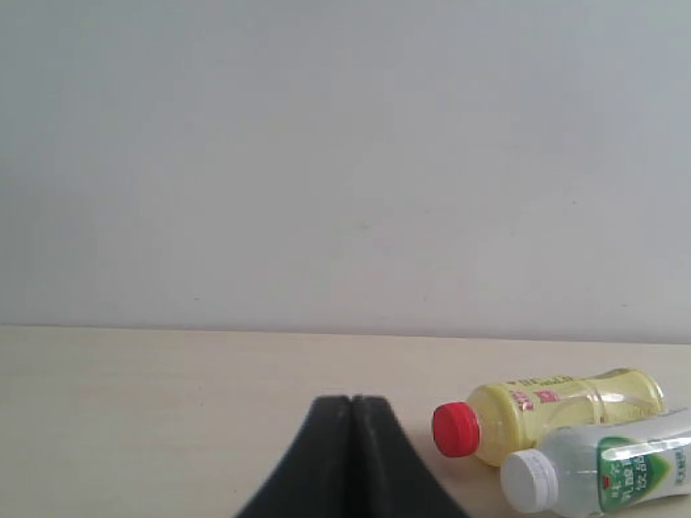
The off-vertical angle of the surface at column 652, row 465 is 30°.
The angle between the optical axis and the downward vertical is 72°.
